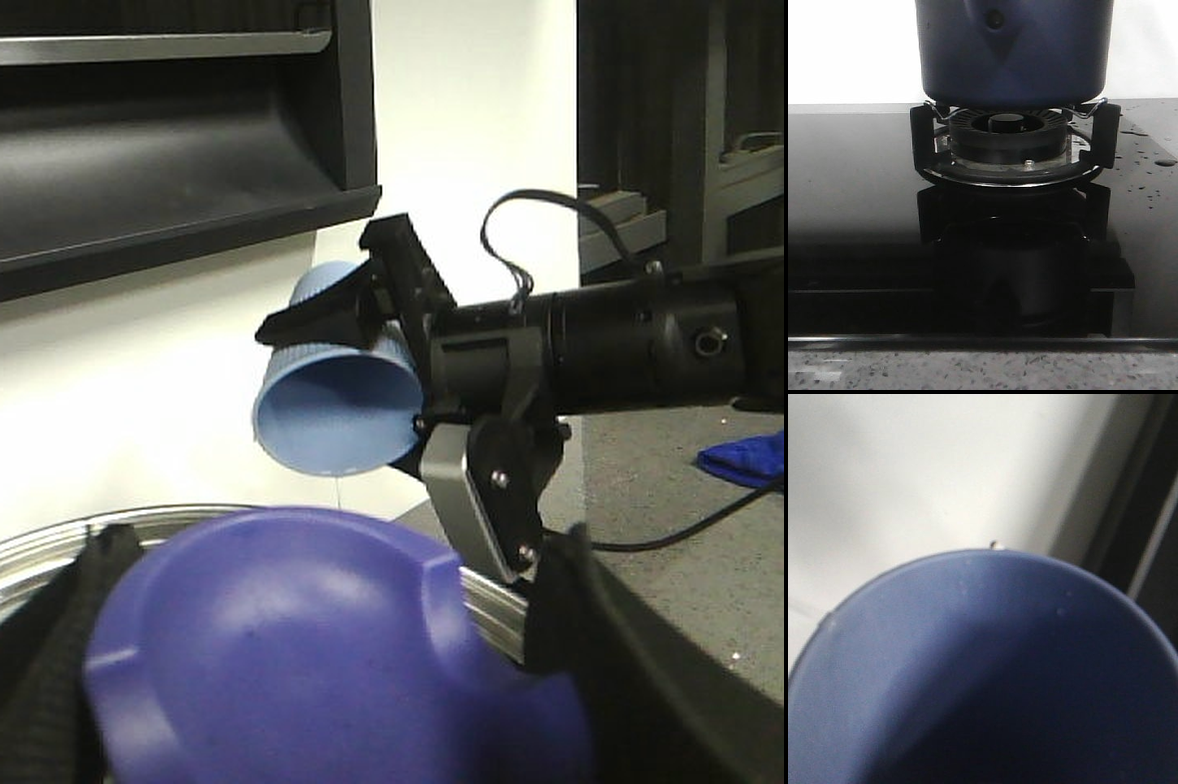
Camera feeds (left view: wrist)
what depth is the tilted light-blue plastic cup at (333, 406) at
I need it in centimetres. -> 43.3
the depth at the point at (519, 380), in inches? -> 13.3
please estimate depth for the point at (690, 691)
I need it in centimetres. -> 7.4
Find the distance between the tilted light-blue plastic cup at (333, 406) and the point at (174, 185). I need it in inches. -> 7.1
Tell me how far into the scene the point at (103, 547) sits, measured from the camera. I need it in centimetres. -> 9.7
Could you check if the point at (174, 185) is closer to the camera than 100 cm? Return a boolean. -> True
